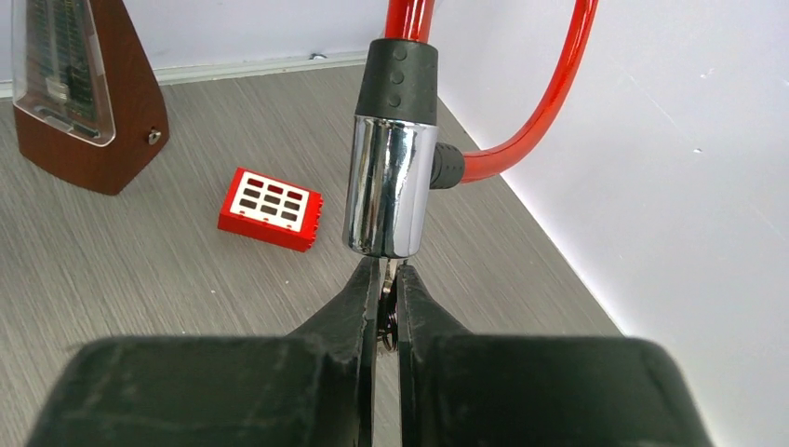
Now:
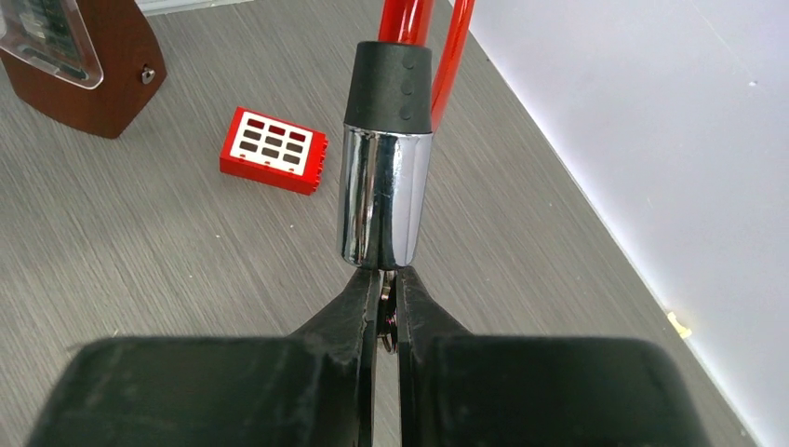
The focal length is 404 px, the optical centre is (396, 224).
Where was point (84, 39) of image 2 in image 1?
[103, 101]
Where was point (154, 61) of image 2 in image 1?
[161, 125]
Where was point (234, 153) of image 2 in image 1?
[233, 209]
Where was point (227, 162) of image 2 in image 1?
[226, 218]
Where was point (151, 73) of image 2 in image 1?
[157, 134]
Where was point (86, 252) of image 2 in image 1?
[75, 308]
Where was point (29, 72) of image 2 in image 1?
[42, 130]
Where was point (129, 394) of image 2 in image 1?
on the gripper
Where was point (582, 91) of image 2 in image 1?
[552, 159]
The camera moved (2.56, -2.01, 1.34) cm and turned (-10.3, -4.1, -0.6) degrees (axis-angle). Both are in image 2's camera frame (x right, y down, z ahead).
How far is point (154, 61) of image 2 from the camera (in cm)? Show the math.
In image 1: (161, 125)
Lens distortion: small
Without the rotation = (161, 125) rotated by (10.3, 4.1, 0.6) degrees = (187, 47)
Disparity in x = 187 − 154 = 33 px
Pixels from centre = 187 − 396 = -209 px
Depth = (focal length × move right − pixels from centre × move ahead) / disparity = (404 × 2.56 − (-209) × 1.34) / 33 = (1034.24 − (-280.06)) / 33 = 1314.3 / 33 = 39.8 cm
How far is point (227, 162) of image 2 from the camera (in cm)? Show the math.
In image 1: (226, 218)
Lens distortion: small
Without the rotation = (226, 218) rotated by (10.3, 4.1, 0.6) degrees = (257, 144)
Disparity in x = 257 − 227 = 30 px
Pixels from centre = 257 − 396 = -139 px
Depth = (focal length × move right − pixels from centre × move ahead) / disparity = (404 × 2.56 − (-139) × 1.34) / 30 = (1034.24 − (-186.26)) / 30 = 1220.5 / 30 = 40.7 cm
